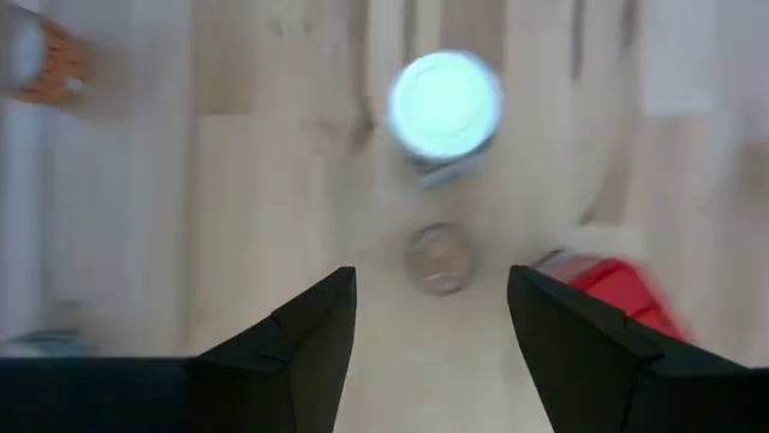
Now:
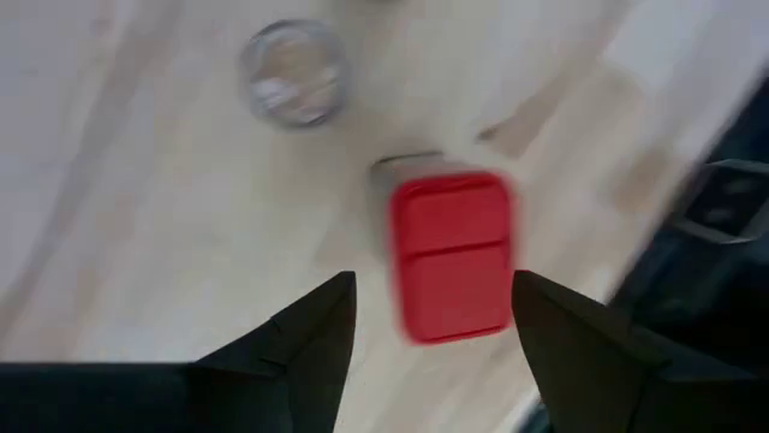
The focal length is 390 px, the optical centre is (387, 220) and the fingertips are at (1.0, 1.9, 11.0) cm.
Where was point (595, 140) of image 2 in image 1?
[683, 172]
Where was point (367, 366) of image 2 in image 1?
out of view
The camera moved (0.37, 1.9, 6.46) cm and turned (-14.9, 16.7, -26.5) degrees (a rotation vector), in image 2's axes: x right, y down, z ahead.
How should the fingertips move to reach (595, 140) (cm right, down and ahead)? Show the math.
Match in image 1: (683, 172)
Lens distortion: small
Without the rotation = (683, 172) rotated by (14.9, -16.7, 26.5) degrees = (553, 182)
Shift in x = 553 - 595 = -42 px
Pixels from centre = 553 - 387 = 166 px
Depth = (focal length * move right - pixels from centre * move ahead) / shift = (390 * 0.37 - 166 * 6.46) / (-42) = (144.3 - 1072.36) / (-42) = -928.06 / (-42) = 22.1 cm
Right of the camera = (x - centre x) * depth / focal length = (595 - 387) * 22.1 / 390 = 11.8 cm
Down from the camera = (y - centre y) * depth / focal length = (140 - 220) * 22.1 / 390 = -4.5 cm
From the fingertips = (right, down, depth) - fingertips = (11.8, -4.5, 22.1) - (1.0, 1.9, 11.0) = (10.8, -6.4, 11.1) cm
Between the fingers? no
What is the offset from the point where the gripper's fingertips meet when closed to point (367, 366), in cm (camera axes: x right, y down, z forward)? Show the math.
Match in image 1: out of view, so can't triangulate
Depth ≈ 24.4 cm
Right of the camera = (x - centre x) * depth / focal length = (367 - 387) * 24.4 / 390 = -1.3 cm
Down from the camera = (y - centre y) * depth / focal length = (366 - 220) * 24.4 / 390 = 9.1 cm
From the fingertips = (right, down, depth) - fingertips = (-1.3, 9.1, 24.4) - (1.0, 1.9, 11.0) = (-2.3, 7.2, 13.4) cm
Between the fingers? no
